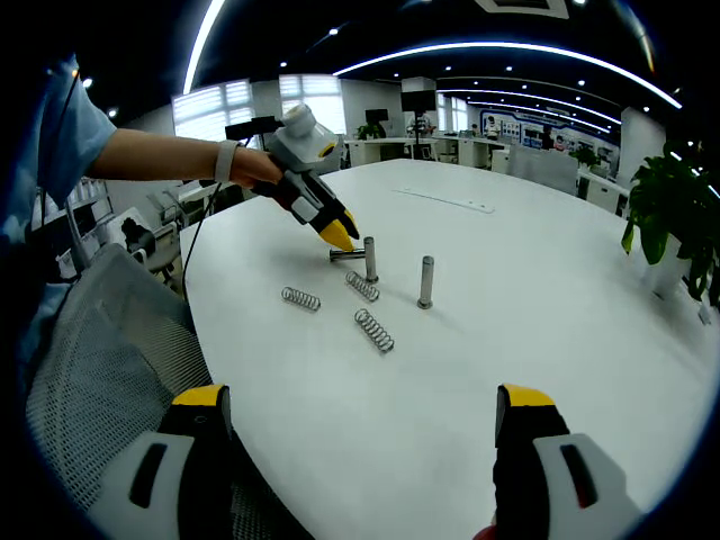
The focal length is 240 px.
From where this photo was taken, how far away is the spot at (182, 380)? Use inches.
Estimated at 7.9 in.

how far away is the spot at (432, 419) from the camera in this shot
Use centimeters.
Approximately 15.2 cm.

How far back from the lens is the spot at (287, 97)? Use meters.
Maybe 3.611 m.

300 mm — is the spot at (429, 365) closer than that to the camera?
Yes.

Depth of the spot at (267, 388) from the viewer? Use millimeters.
183 mm or so.

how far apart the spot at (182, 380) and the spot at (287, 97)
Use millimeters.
Best guess: 5286 mm.

